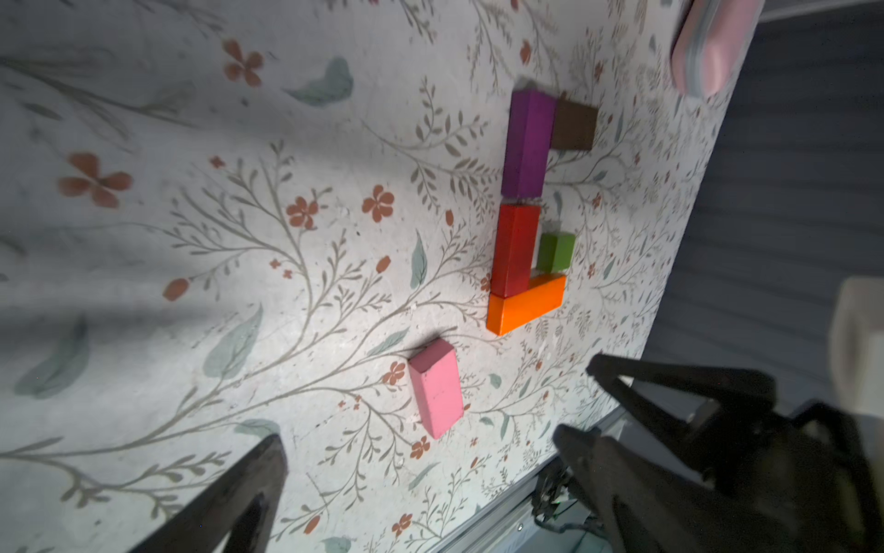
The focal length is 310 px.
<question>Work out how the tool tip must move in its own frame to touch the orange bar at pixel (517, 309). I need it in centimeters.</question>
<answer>5.7 to the right / 3.8 down / 13.4 forward</answer>
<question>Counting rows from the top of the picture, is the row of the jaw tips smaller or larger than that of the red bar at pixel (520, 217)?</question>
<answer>Larger</answer>
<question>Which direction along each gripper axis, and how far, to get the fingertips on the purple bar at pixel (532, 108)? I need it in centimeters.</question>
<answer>5.3 to the right / 8.8 up / 14.1 forward</answer>
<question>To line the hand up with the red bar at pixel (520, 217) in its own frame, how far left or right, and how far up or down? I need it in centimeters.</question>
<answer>5.2 to the right / 2.8 up</answer>
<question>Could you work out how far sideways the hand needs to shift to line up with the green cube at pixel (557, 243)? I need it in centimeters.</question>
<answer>9.2 to the right</answer>
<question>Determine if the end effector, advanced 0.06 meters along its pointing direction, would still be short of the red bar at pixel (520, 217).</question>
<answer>Yes</answer>
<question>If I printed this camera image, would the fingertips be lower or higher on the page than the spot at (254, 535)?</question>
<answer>Higher</answer>
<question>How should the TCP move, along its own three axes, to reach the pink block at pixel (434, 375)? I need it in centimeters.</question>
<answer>0.4 to the left / 4.6 down / 7.9 forward</answer>
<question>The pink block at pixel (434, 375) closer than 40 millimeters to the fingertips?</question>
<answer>No</answer>
